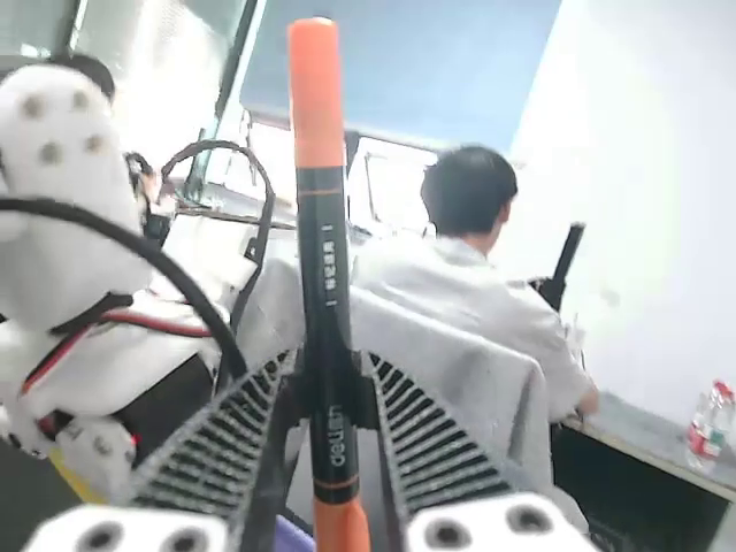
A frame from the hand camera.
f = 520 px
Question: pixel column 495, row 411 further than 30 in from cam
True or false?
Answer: false

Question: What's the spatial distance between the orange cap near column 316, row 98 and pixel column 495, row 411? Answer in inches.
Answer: about 20.4 in

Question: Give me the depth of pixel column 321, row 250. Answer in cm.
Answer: about 12.3 cm

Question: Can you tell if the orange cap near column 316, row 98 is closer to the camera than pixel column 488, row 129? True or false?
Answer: true

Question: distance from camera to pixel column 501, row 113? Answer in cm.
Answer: about 199.3 cm

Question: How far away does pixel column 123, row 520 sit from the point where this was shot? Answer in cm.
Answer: about 7.3 cm

